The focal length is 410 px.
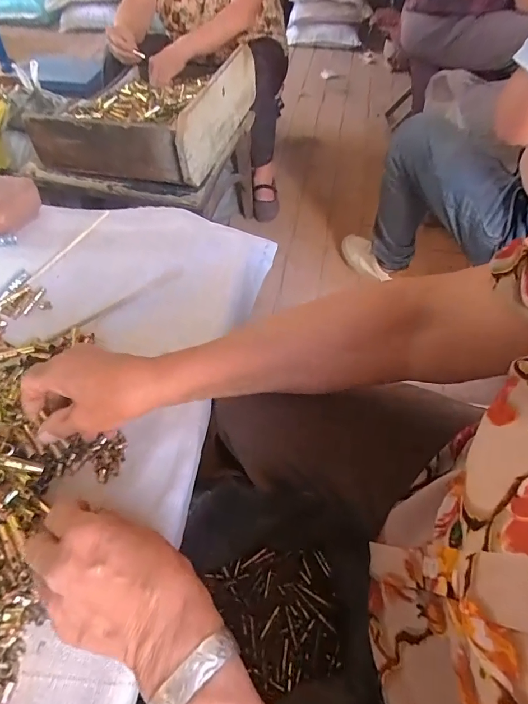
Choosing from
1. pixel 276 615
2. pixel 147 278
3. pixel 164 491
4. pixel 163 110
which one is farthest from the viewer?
pixel 163 110

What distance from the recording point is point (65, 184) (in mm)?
880

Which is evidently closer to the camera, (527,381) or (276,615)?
(527,381)

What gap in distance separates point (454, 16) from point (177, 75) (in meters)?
1.015

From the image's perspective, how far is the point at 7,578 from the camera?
31.6cm

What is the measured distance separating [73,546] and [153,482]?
0.354ft

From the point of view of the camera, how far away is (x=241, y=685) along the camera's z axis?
22.5 cm

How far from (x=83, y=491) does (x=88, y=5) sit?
275.0 centimetres

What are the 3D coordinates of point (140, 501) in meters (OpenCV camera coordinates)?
(-0.105, 0.127, 0.357)

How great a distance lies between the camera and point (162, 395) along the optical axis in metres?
0.321

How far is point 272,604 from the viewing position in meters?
0.532

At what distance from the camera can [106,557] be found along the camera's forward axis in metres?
0.256

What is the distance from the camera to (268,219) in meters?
1.412

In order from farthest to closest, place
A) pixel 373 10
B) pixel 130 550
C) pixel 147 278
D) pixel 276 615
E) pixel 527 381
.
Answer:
pixel 373 10 > pixel 276 615 > pixel 147 278 > pixel 130 550 > pixel 527 381

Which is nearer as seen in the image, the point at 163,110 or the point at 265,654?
the point at 265,654

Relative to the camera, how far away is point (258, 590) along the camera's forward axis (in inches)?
21.22

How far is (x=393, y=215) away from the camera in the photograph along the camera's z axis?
985mm

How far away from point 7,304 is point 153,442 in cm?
27.2

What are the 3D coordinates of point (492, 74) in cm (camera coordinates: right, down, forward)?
(70.3, -85.2, 122.6)

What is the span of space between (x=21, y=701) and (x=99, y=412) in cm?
19.0

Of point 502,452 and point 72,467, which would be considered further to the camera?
point 72,467

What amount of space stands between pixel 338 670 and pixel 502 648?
0.392m

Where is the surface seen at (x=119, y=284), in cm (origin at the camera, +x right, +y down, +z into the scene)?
(-17.0, -8.1, 48.0)
